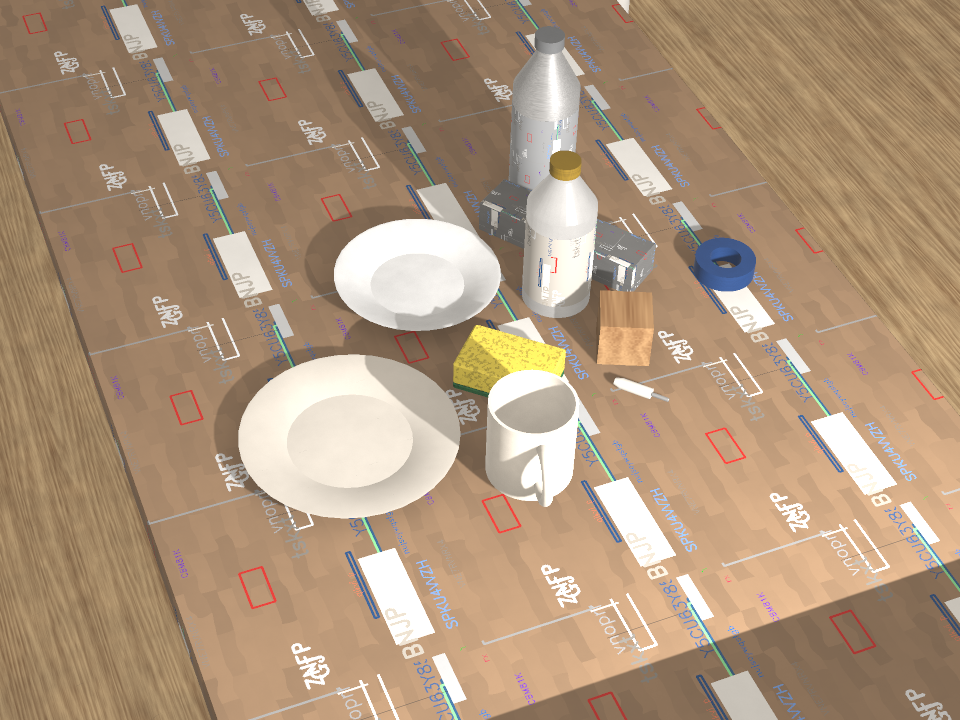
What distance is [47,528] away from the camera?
2395mm

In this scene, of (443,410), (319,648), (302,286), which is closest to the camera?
(319,648)

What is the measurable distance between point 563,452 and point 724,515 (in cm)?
15.8

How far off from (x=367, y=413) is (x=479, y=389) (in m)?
0.109

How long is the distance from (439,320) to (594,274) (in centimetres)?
17.4

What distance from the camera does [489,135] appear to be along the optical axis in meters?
1.900

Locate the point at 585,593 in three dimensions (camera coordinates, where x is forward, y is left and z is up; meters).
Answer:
(1.451, -0.090, -0.200)

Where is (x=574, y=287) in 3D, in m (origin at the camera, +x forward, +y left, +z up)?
(1.668, -0.093, 0.071)

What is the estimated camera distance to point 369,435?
5.148 ft

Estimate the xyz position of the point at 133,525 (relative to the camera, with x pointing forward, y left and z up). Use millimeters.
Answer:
(2403, 491, -235)

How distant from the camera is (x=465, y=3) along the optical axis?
6.844 feet

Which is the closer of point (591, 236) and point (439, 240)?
point (591, 236)

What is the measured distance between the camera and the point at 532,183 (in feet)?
5.841

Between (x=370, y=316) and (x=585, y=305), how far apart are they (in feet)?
0.714

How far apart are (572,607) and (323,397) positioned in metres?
0.328

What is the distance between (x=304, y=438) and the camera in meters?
1.565

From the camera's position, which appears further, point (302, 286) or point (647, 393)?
point (302, 286)

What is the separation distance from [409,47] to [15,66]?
460 millimetres

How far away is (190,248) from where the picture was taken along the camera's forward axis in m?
1.753

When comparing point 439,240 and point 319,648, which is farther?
point 439,240

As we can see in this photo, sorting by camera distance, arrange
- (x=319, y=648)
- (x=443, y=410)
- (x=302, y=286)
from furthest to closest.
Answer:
(x=302, y=286) → (x=443, y=410) → (x=319, y=648)

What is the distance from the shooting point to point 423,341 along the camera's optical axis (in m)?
1.664

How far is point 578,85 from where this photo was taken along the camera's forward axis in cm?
172.6
